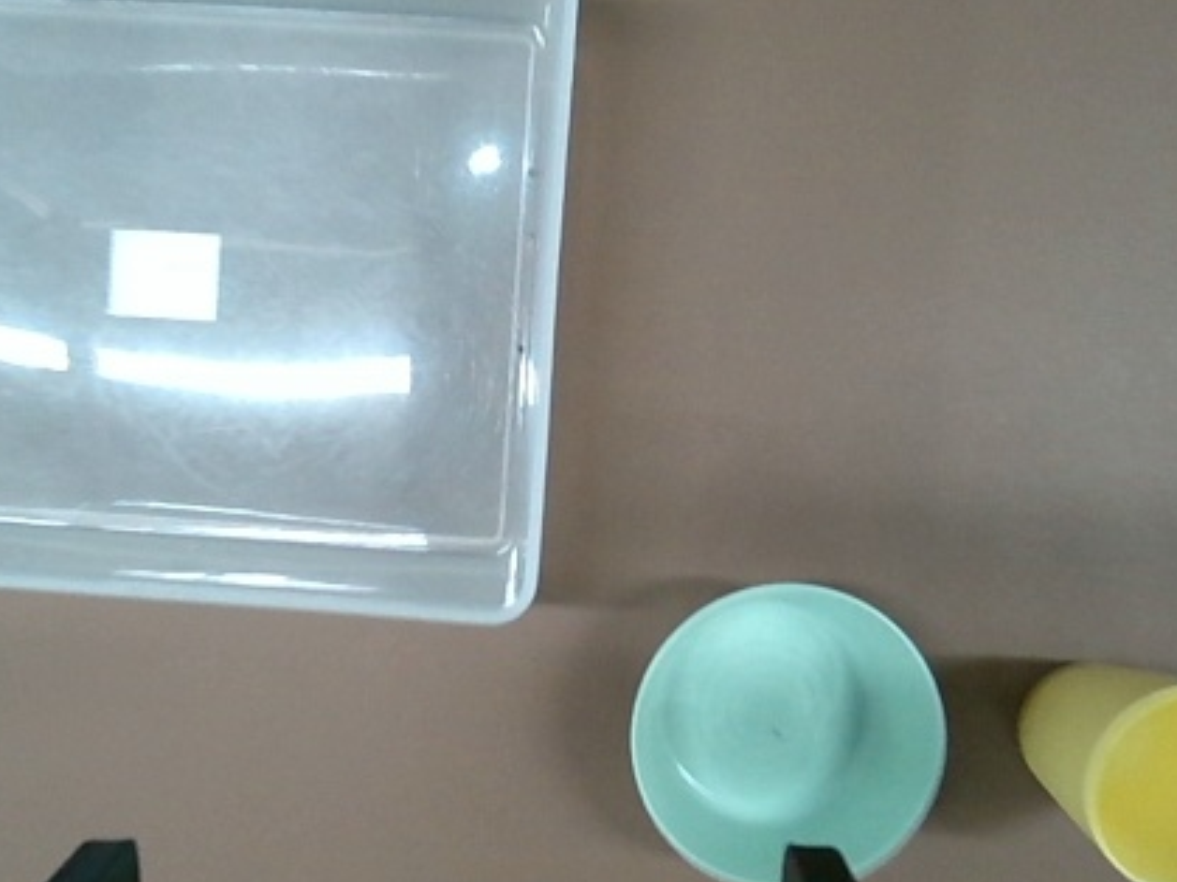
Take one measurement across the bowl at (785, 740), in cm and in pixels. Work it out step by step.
Real size: about 12.0 cm
Edges: (634, 764), (941, 707)
Size in pixels = sqrt((941 - 634)^2 + (764 - 707)^2) = 312 px
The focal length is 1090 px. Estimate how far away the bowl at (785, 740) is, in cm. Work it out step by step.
Distance from the camera = focal length * real size / size in pixels = 1090 * 12.0 / 312 = 41.9 cm
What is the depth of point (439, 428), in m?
0.454
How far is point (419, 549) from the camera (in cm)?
45.9
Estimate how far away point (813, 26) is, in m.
0.442
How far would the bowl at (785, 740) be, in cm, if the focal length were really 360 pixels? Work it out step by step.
Distance from the camera = focal length * real size / size in pixels = 360 * 12.0 / 312 = 13.8 cm
